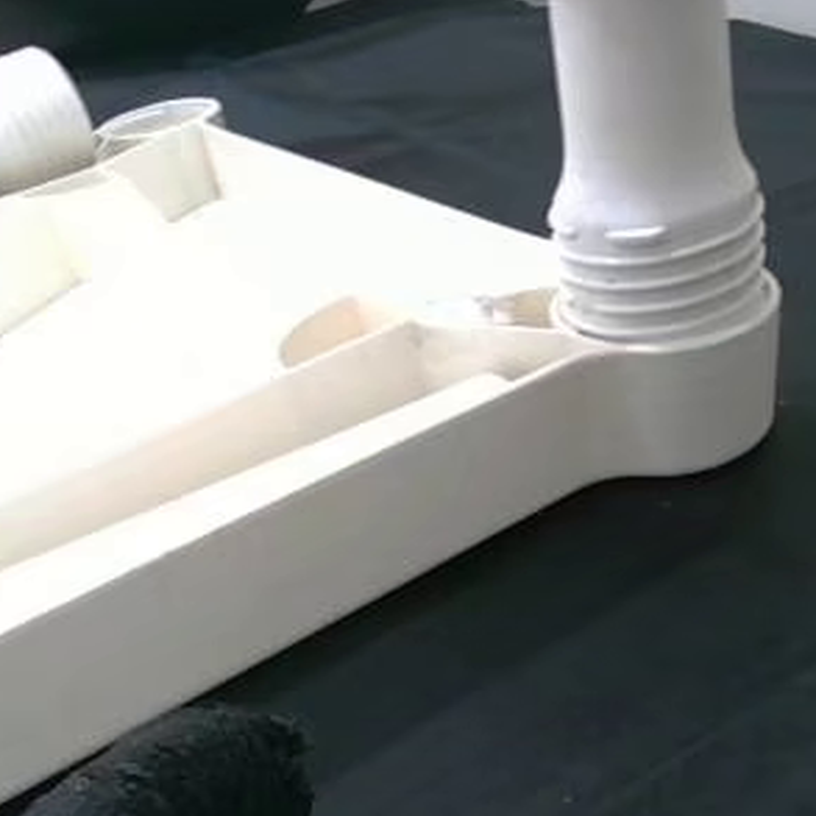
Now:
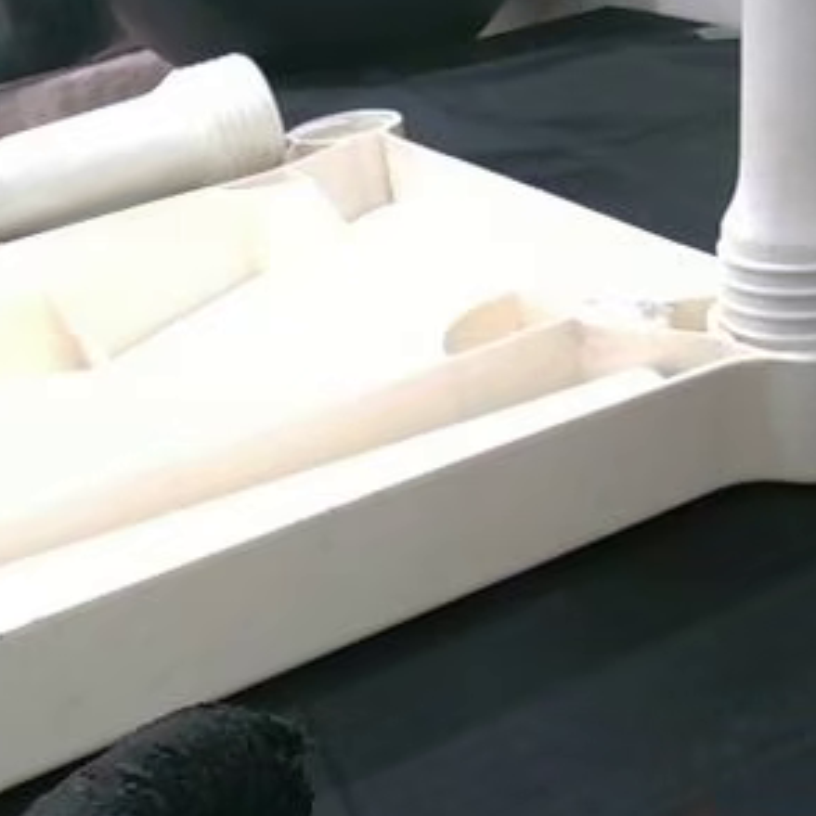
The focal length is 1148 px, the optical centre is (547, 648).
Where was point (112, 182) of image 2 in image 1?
out of view
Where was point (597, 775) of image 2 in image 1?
[474, 810]
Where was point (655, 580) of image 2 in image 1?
[520, 592]
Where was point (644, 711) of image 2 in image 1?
[518, 736]
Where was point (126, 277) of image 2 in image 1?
out of view
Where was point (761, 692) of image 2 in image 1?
[636, 704]
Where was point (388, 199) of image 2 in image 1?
[214, 194]
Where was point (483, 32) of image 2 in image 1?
[307, 7]
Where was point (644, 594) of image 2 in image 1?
[509, 608]
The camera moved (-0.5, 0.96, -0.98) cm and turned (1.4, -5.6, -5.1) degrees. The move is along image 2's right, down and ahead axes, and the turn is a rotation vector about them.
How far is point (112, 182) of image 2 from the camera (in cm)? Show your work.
In image 1: out of view, so can't triangulate
Depth by eye ≈ 41.5 cm
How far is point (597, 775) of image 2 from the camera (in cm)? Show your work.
In image 1: (474, 810)
Lens distortion: small
Without the rotation = (474, 810) rotated by (-1.4, 5.6, 5.1) degrees = (571, 836)
Parallax in y = 836 - 775 = 61 px
Pixels from centre = 836 - 648 = 188 px
Depth = (focal length * move down - pixels from centre * move ahead) / parallax = (1148 * 0.96 - 188 * (-0.98)) / 61 = (1102.08 - (-184.24)) / 61 = 1286.32 / 61 = 21.1 cm
